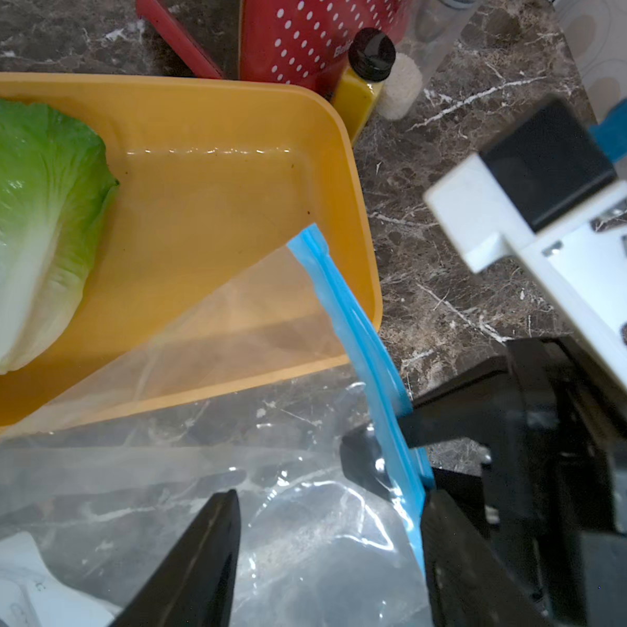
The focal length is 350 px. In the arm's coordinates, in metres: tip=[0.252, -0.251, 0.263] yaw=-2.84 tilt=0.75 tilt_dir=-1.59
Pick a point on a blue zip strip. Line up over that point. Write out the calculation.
Blue zip strip: pixel (410, 471)
Going straight down, the gripper lands at: (252, 434)
Error right in the image ≈ 0.045 m
Error up in the image ≈ 0.002 m
Image right, in the arm's axes = (cos(yaw), sin(yaw)) = (cos(-2.84), sin(-2.84)) = (-0.955, -0.297)
Image up, in the arm's axes = (-sin(yaw), cos(yaw)) = (0.297, -0.955)
Move = error right × image right + error up × image up = 0.045 × (-0.955, -0.297) + 0.002 × (0.297, -0.955) = (-0.042, -0.015) m
New position = tip + move = (0.252, -0.251) + (-0.042, -0.015) = (0.210, -0.266) m
Length of the move = √((-0.042)² + (-0.015)²) = 0.045 m
Already lined up (within 0.02 m)? 0.045 ≥ 0.02, so no
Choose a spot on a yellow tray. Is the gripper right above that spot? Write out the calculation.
Yellow tray: pixel (232, 166)
Going straight down, the gripper lands at: (252, 434)
Error right in the image ≈ -0.034 m
Error up in the image ≈ 0.252 m
Image right, in the arm's axes = (cos(yaw), sin(yaw)) = (cos(-2.84), sin(-2.84)) = (-0.955, -0.297)
Image up, in the arm's axes = (-sin(yaw), cos(yaw)) = (0.297, -0.955)
Move = error right × image right + error up × image up = -0.034 × (-0.955, -0.297) + 0.252 × (0.297, -0.955) = (0.107, -0.231) m
New position = tip + move = (0.252, -0.251) + (0.107, -0.231) = (0.359, -0.482) m
Length of the move = √(0.107² + (-0.231)²) = 0.255 m
Lined up (within 0.02 m)? 0.255 ≥ 0.02, so no
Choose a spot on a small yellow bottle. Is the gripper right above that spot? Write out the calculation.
Small yellow bottle: pixel (371, 50)
Going straight down, the gripper lands at: (252, 434)
Error right in the image ≈ 0.083 m
Error up in the image ≈ 0.320 m
Image right, in the arm's axes = (cos(yaw), sin(yaw)) = (cos(-2.84), sin(-2.84)) = (-0.955, -0.297)
Image up, in the arm's axes = (-sin(yaw), cos(yaw)) = (0.297, -0.955)
Move = error right × image right + error up × image up = 0.083 × (-0.955, -0.297) + 0.320 × (0.297, -0.955) = (0.016, -0.330) m
New position = tip + move = (0.252, -0.251) + (0.016, -0.330) = (0.268, -0.581) m
Length of the move = √(0.016² + (-0.330)²) = 0.330 m
Lined up (within 0.02 m)? 0.330 ≥ 0.02, so no
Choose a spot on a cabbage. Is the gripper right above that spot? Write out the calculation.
Cabbage: pixel (6, 229)
Going straight down, the gripper lands at: (252, 434)
Error right in the image ≈ -0.173 m
Error up in the image ≈ 0.131 m
Image right, in the arm's axes = (cos(yaw), sin(yaw)) = (cos(-2.84), sin(-2.84)) = (-0.955, -0.297)
Image up, in the arm's axes = (-sin(yaw), cos(yaw)) = (0.297, -0.955)
Move = error right × image right + error up × image up = -0.173 × (-0.955, -0.297) + 0.131 × (0.297, -0.955) = (0.204, -0.074) m
New position = tip + move = (0.252, -0.251) + (0.204, -0.074) = (0.456, -0.325) m
Length of the move = √(0.204² + (-0.074)²) = 0.217 m
Lined up (within 0.02 m)? 0.217 ≥ 0.02, so no
